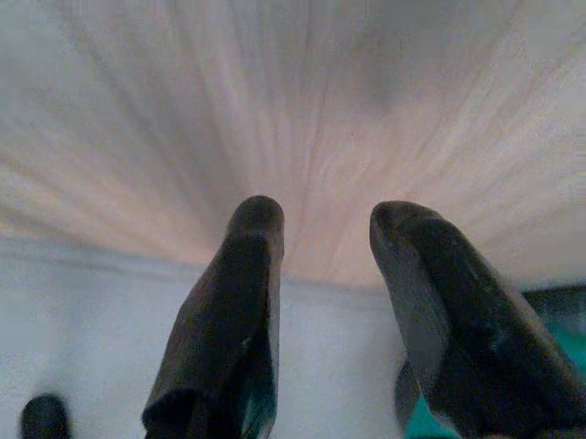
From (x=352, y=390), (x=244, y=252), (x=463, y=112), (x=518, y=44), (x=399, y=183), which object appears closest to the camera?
(x=244, y=252)

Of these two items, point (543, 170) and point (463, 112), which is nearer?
point (463, 112)

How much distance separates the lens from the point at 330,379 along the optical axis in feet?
2.085

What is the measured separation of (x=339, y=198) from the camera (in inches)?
8.54

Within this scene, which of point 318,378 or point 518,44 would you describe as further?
point 318,378

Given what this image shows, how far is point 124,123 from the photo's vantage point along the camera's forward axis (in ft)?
0.546

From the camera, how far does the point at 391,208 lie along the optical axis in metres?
0.097

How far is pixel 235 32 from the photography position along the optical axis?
105 millimetres

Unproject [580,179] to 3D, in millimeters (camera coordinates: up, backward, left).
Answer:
(15, -158, -122)

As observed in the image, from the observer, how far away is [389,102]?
12.4 centimetres

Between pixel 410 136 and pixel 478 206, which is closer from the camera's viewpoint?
pixel 410 136

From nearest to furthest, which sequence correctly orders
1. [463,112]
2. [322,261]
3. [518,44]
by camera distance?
[518,44] → [463,112] → [322,261]

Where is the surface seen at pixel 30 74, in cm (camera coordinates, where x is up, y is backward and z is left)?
(5.2, -13.5, 9.8)

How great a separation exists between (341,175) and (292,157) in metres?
0.027

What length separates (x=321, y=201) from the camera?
22.6 cm

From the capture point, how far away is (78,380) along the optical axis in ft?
2.021

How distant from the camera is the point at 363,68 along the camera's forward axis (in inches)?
4.37

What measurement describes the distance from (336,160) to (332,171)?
0.013 meters

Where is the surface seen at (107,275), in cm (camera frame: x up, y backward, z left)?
(-11.0, -66.4, 34.0)

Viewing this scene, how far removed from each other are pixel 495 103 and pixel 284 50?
0.070 m

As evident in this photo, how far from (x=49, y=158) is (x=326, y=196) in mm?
171

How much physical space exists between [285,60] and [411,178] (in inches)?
3.62

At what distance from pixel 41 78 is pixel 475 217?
0.730 ft
